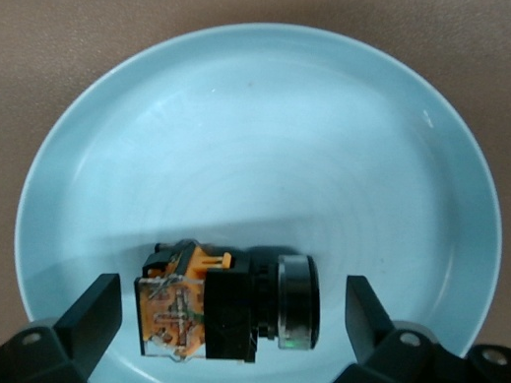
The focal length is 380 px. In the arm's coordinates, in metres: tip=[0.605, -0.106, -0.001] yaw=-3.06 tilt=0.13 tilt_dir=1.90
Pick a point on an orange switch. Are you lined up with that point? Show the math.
Orange switch: pixel (224, 310)
Going straight down, the gripper lands at: (233, 296)
Error right in the picture ≈ -0.002 m
Error up in the picture ≈ 0.011 m, ignoring height (the point only appears below the landing spot because of the viewpoint)
Picture right, in the arm's axes = (cos(yaw), sin(yaw)) = (cos(-3.06), sin(-3.06)) = (-0.997, -0.082)
Picture up, in the arm's axes = (-sin(yaw), cos(yaw)) = (0.082, -0.997)
Move = error right * picture right + error up * picture up = -0.002 * (-0.997, -0.082) + 0.011 * (0.082, -0.997) = (0.003, -0.011) m
Target = tip + move = (0.605, -0.106) + (0.003, -0.011) = (0.608, -0.117) m
Length of the move = sqrt(0.003^2 + (-0.011)^2) = 0.011 m
Lined up (within 0.02 m)? 0.011 < 0.02, so yes
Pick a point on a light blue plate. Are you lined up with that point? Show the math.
Light blue plate: pixel (264, 138)
Going straight down, the gripper lands at: (233, 296)
Error right in the picture ≈ 0.015 m
Error up in the picture ≈ 0.069 m
Picture right, in the arm's axes = (cos(yaw), sin(yaw)) = (cos(-3.06), sin(-3.06)) = (-0.997, -0.082)
Picture up, in the arm's axes = (-sin(yaw), cos(yaw)) = (0.082, -0.997)
Move = error right * picture right + error up * picture up = 0.015 * (-0.997, -0.082) + 0.069 * (0.082, -0.997) = (-0.009, -0.070) m
Target = tip + move = (0.605, -0.106) + (-0.009, -0.070) = (0.596, -0.176) m
Length of the move = sqrt((-0.009)^2 + (-0.070)^2) = 0.071 m
Lined up (within 0.02 m)? 0.071 >= 0.02, so no
